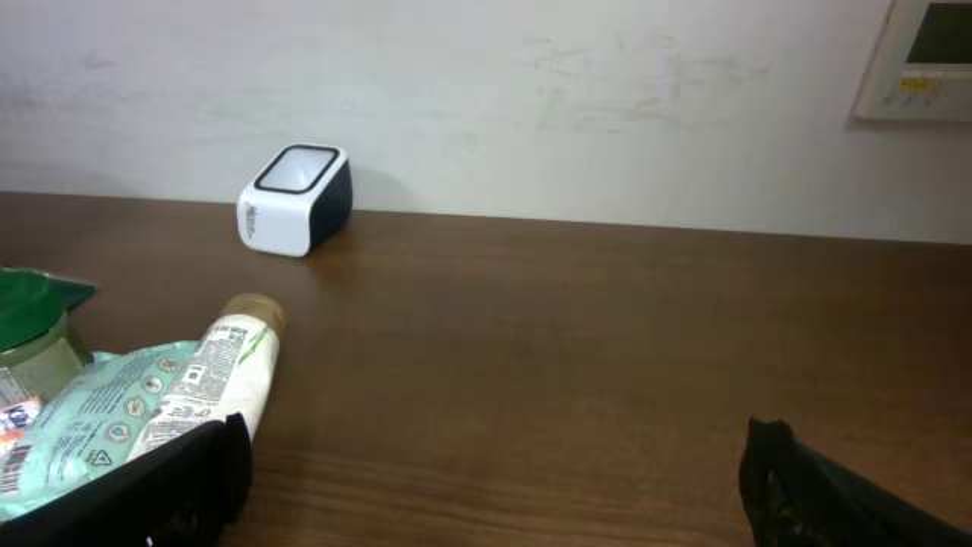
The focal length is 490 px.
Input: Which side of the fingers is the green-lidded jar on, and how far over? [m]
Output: left 0.275 meters
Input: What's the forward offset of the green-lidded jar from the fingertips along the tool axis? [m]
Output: 0.183 meters
